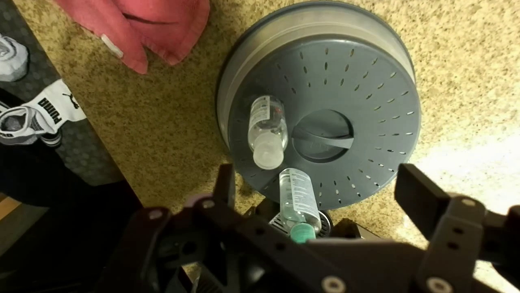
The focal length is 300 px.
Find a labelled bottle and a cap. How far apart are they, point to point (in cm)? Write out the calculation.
Labelled bottle: pixel (268, 126), depth ≈ 24.3 cm
Cap: pixel (268, 153), depth ≈ 23.0 cm
Difference in the image plane ≈ 2.1 cm
Depth difference = 24.3 − 23.0 = 1.3 cm
Straight-line distance = √(difference in the image plane² + depth difference²) = √(2.1² + 1.3²) = 2.5 cm
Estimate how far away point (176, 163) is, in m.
0.445
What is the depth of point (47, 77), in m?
0.567
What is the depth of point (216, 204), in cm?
11.6
